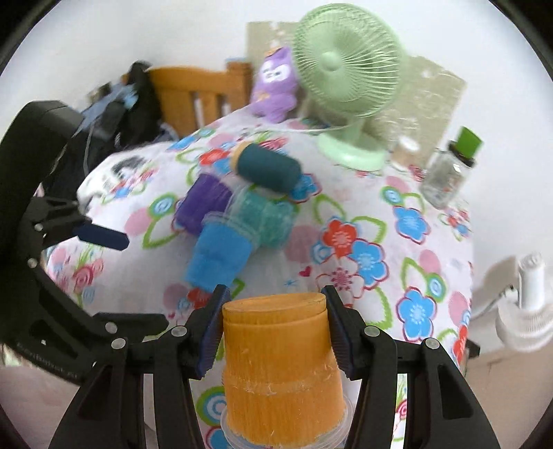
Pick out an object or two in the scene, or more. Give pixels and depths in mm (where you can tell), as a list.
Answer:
- purple plush toy (276, 86): 431 mm
- pale green fan (345, 66): 227 mm
- orange cup (280, 366): 75 mm
- green cap (468, 143)

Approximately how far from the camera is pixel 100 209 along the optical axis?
1.036 ft

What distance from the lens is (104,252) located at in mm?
266

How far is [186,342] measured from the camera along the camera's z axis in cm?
6.9

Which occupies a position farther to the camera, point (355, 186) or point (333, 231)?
point (355, 186)

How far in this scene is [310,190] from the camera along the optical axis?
36.0cm

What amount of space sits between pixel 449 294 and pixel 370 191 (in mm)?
240

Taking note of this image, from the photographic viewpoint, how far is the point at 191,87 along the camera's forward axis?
0.620 meters

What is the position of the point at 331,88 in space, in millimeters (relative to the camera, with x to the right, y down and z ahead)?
(92, -243, 279)

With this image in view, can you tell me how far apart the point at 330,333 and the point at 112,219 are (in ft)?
1.297

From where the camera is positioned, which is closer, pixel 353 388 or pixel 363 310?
pixel 353 388

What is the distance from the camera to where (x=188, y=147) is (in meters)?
0.429

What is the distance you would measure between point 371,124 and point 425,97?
0.568 ft

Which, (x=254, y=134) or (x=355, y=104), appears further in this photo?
(x=254, y=134)

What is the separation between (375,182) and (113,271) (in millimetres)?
499

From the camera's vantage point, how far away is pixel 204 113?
2.304 ft

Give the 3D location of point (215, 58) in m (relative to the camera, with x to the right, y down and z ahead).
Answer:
(-0.207, -0.611, 0.522)

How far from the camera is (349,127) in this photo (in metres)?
0.403
